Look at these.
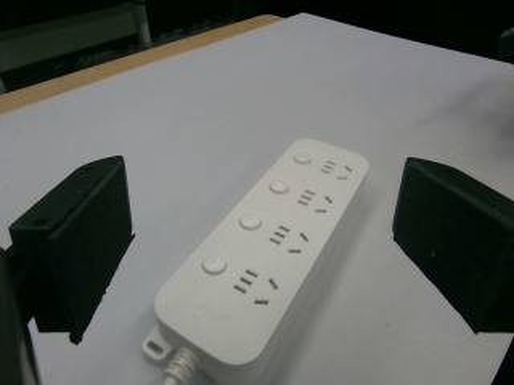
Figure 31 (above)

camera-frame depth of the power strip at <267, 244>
22 cm

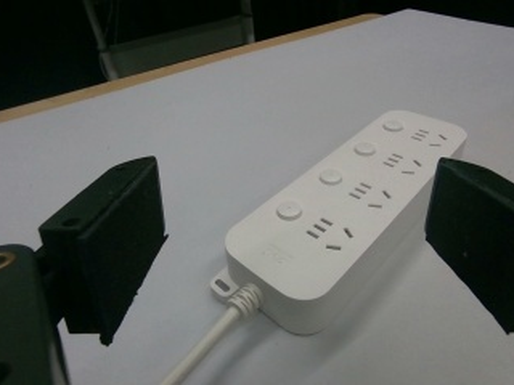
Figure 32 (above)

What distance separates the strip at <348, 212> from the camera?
20 cm

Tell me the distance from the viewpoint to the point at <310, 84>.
43 cm

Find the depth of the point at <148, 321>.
19 cm

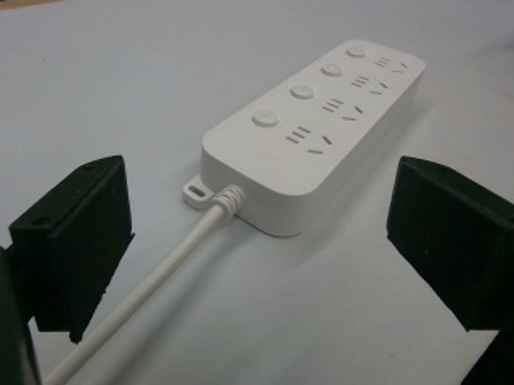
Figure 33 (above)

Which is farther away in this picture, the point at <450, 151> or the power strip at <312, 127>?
the point at <450, 151>

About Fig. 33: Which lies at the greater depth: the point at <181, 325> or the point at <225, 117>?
the point at <225, 117>

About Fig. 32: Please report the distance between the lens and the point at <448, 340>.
16 cm

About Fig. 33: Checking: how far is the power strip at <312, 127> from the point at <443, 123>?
13 cm

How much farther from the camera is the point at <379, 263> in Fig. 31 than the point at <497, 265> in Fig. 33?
18 cm

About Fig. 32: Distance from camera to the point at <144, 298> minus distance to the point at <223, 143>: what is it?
-13 cm

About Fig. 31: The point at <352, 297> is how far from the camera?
23 cm

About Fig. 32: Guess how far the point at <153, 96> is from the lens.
44 cm

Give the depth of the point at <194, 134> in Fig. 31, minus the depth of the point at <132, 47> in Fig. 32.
-134 cm

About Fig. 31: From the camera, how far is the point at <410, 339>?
21 cm

